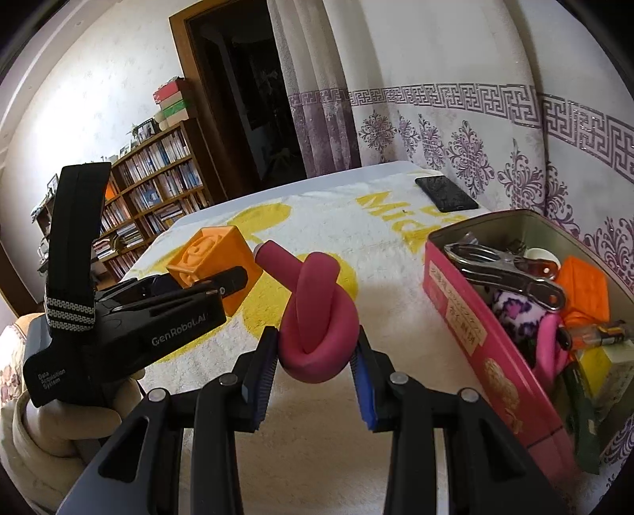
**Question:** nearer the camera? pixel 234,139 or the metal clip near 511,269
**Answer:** metal clip near 511,269

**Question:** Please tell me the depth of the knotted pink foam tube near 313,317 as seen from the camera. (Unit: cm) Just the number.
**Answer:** 10.7

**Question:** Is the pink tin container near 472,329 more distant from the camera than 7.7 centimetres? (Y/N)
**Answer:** Y

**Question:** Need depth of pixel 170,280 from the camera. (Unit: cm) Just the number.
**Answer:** 18.7

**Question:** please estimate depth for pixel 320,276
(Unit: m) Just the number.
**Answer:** 0.112

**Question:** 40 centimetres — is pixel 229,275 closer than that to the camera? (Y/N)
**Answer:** Y

